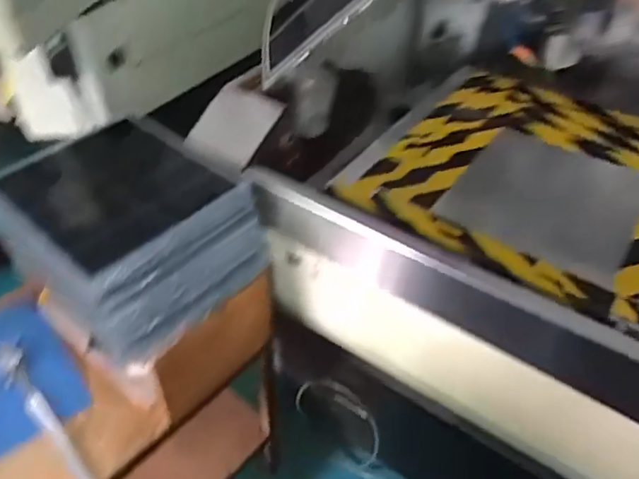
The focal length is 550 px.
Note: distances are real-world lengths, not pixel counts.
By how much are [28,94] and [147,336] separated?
109.3cm

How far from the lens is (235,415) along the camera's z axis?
1298 millimetres

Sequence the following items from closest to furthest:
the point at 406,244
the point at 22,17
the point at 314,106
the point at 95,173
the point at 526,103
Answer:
the point at 406,244 → the point at 95,173 → the point at 314,106 → the point at 526,103 → the point at 22,17

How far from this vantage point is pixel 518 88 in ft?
3.90

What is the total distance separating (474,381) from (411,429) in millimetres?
581

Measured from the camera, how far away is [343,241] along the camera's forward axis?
0.83m

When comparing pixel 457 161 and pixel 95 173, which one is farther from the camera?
pixel 457 161

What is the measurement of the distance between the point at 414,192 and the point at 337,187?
13.3 cm

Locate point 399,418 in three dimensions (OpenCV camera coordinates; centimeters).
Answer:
(19.5, 44.2, 136.6)

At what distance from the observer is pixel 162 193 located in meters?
0.85

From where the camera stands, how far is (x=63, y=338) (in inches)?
41.61

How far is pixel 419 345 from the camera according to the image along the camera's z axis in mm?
861

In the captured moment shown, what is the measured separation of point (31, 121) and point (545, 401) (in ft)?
5.20

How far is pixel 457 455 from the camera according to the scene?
1.29 metres

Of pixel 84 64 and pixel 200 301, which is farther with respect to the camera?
pixel 84 64

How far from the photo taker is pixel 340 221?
806 mm

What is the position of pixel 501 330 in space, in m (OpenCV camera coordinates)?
(0.268, 0.135, 0.826)

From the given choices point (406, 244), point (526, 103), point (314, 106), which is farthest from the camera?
point (526, 103)

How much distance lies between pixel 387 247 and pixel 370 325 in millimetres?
177

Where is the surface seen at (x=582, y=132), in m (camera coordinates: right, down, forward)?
(0.511, -0.208, 1.095)

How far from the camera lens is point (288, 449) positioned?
1434 mm

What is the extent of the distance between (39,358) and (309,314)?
1.771 ft

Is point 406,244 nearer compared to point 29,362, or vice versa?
point 406,244
